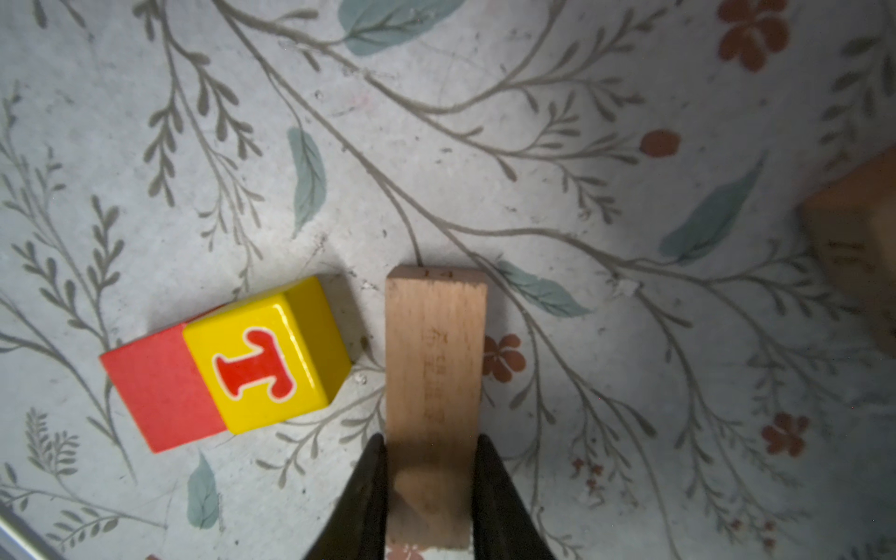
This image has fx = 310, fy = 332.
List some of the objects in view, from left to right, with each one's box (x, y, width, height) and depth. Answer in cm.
1. red block: [100, 322, 126, 131]; 8.4 cm
2. yellow letter block: [183, 277, 168, 157]; 7.6 cm

